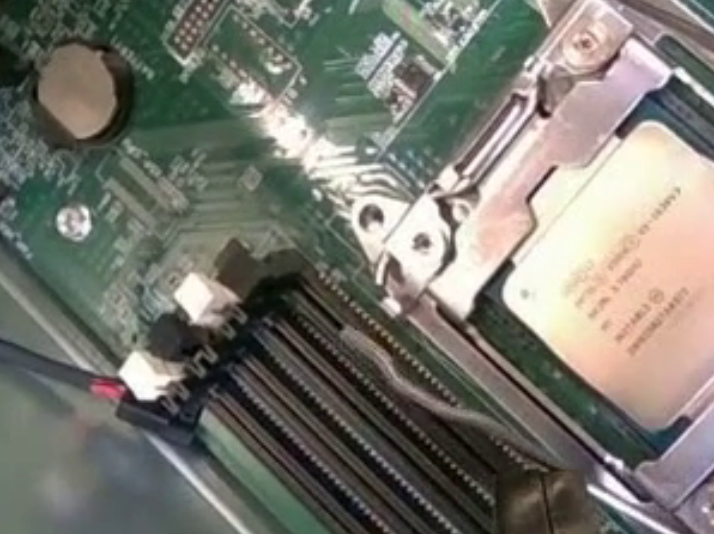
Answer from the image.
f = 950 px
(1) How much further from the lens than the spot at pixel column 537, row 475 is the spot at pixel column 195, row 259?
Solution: 5.7 cm
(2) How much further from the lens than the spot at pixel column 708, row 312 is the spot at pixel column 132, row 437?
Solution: 4.6 cm
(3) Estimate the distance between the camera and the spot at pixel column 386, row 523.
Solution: 18.6 cm
